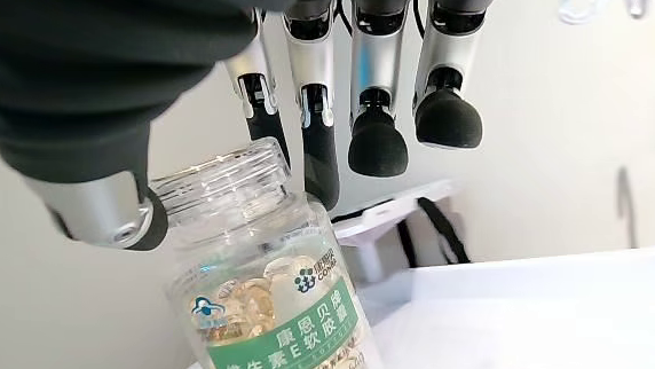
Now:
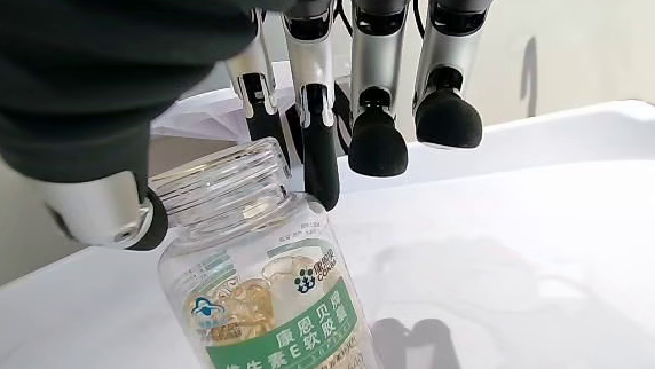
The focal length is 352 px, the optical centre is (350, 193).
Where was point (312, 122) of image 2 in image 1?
on the gripper
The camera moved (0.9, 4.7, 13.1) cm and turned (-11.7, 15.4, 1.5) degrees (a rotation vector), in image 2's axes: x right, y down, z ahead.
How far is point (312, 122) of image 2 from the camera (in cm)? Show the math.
Same point in image 1: it moves with the camera, so can't triangulate
Depth ≈ 10.6 cm
